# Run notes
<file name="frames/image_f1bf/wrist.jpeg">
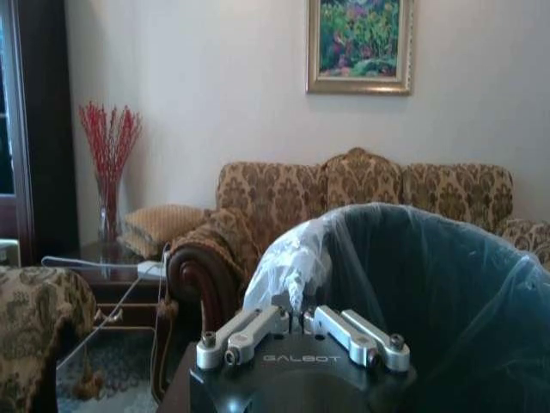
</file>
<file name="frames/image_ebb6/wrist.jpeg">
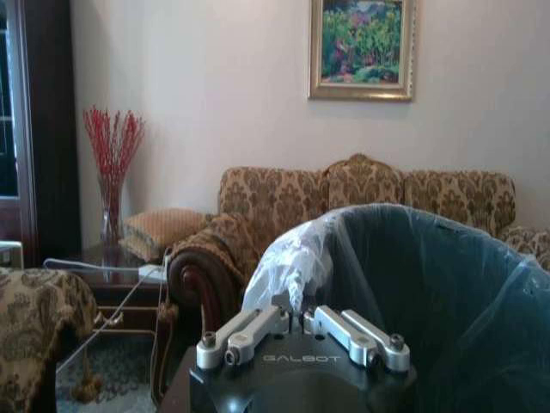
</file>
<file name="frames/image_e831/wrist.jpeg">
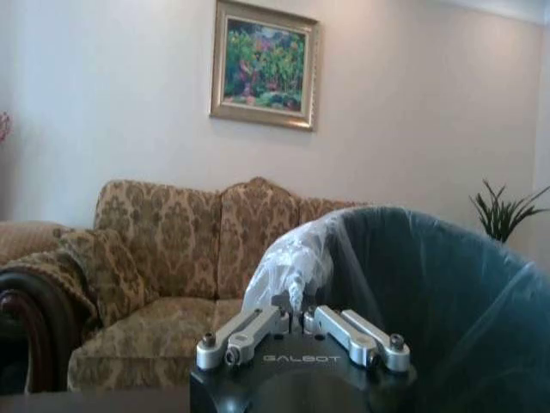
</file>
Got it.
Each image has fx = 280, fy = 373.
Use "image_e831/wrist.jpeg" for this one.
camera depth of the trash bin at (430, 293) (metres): 0.3
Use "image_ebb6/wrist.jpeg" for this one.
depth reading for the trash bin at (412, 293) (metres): 0.3
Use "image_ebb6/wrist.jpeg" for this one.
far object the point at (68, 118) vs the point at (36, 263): point at (68, 118)
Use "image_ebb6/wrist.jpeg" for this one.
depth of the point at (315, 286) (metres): 0.2
